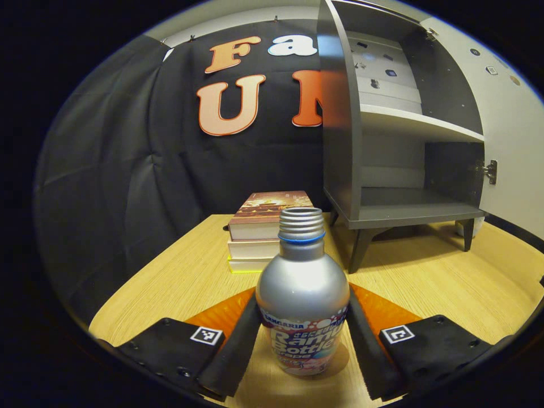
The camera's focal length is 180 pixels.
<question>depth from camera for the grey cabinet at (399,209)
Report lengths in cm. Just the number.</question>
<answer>27.2</answer>
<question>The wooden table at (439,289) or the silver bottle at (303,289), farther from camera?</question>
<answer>wooden table</answer>
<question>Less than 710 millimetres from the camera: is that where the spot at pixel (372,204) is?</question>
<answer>yes</answer>
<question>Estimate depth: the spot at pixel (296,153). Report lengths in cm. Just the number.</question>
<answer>67.7</answer>
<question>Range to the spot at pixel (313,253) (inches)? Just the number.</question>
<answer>3.8</answer>
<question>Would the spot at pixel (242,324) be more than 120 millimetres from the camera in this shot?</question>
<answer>no</answer>
